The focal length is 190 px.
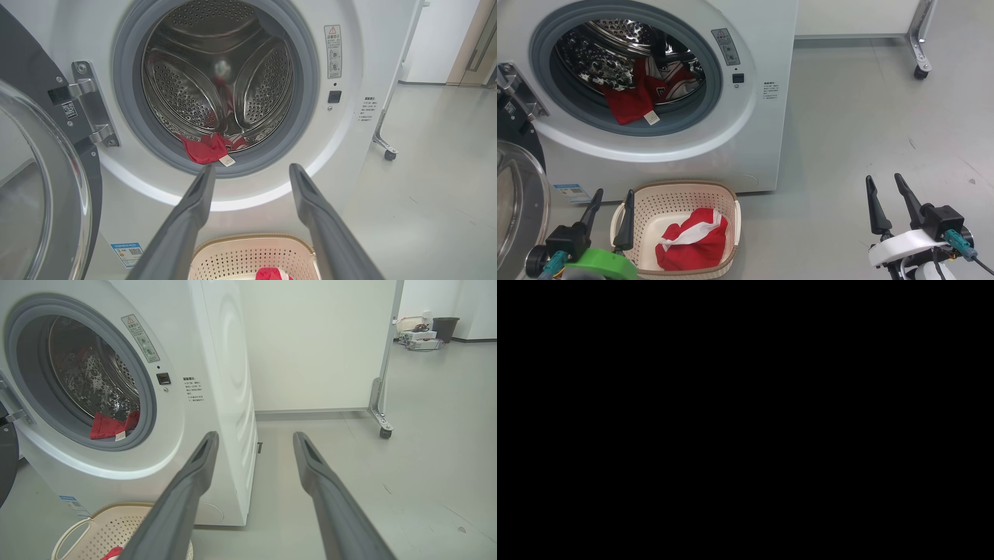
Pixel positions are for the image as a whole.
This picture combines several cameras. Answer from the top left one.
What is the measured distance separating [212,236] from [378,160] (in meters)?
0.936

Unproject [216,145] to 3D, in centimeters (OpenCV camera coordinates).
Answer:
(-7.6, 1.5, 44.1)

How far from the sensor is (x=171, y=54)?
542 millimetres

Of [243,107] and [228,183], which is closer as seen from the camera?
[228,183]

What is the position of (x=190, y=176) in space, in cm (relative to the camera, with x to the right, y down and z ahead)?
(-11.5, 7.4, 37.2)

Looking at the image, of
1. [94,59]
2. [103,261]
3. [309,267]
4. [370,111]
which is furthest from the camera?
[103,261]

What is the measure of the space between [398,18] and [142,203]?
1.724ft

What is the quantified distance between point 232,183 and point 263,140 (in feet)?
0.357

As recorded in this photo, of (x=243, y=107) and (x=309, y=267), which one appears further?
(x=243, y=107)

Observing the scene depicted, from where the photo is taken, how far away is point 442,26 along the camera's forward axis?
2186 mm

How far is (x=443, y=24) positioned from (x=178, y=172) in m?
3.498

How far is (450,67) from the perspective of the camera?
2445 millimetres

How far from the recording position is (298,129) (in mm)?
346

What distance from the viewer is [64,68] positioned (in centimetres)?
24.4

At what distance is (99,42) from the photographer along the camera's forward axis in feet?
0.800

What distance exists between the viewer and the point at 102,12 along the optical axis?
0.228 meters

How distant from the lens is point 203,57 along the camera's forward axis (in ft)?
1.803
